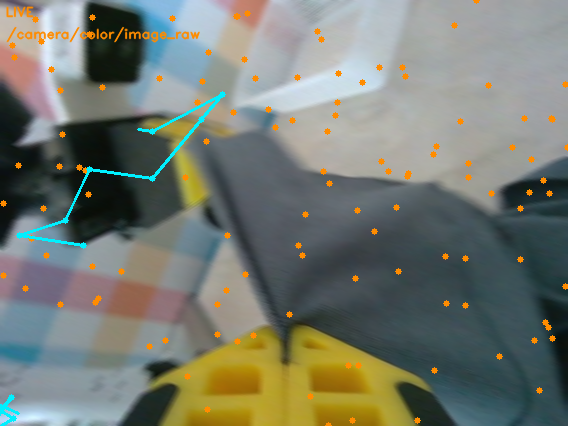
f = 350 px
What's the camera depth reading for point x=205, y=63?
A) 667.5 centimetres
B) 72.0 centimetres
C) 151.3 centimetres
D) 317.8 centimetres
B
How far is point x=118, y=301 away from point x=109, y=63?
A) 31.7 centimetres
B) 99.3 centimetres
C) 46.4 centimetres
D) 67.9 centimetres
D
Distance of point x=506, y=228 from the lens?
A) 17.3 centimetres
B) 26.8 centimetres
B
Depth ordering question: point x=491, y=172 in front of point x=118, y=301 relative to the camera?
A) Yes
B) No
A
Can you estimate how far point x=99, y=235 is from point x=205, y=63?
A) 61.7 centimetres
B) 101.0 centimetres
A
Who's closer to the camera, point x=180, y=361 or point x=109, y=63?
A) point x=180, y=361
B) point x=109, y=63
B
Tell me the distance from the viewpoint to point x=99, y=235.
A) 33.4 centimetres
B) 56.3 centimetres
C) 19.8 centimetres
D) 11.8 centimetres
C
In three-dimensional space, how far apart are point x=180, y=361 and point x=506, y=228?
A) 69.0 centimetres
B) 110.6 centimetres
A
